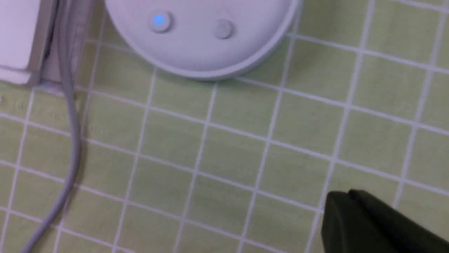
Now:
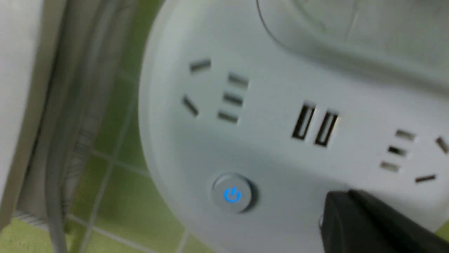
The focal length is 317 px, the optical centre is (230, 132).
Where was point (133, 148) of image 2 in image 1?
[111, 32]
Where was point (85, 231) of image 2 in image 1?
[87, 94]
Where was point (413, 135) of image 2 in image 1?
out of view
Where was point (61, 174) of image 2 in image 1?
[69, 54]
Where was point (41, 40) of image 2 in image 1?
out of view
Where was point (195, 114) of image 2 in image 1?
out of view
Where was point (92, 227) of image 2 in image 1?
[92, 91]
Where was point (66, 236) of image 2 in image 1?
[75, 101]
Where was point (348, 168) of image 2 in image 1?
out of view
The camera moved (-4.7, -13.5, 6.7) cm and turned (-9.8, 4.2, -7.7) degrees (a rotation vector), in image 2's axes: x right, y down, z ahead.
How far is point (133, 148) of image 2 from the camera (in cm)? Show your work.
Match in image 1: (111, 32)
Lens distortion: small
Without the rotation = (111, 32) rotated by (9.8, -4.2, 7.7) degrees = (93, -55)
Shift in y = -55 − 148 = -203 px
Pixels from centre = -55 − 132 = -187 px
Depth = (focal length × move down − pixels from centre × move ahead) ÷ shift = (317 × (-13.5) − (-187) × 6.7) ÷ (-203) = (-4279.5 − (-1252.9)) ÷ (-203) = -3026.6 ÷ (-203) = 14.9 cm
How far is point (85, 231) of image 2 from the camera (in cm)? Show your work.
Match in image 1: (87, 94)
Lens distortion: small
Without the rotation = (87, 94) rotated by (9.8, -4.2, 7.7) degrees = (62, 12)
Shift in y = 12 − 231 = -219 px
Pixels from centre = 12 − 132 = -120 px
Depth = (focal length × move down − pixels from centre × move ahead) ÷ shift = (317 × (-13.5) − (-120) × 6.7) ÷ (-219) = (-4279.5 − (-804)) ÷ (-219) = -3475.5 ÷ (-219) = 15.9 cm
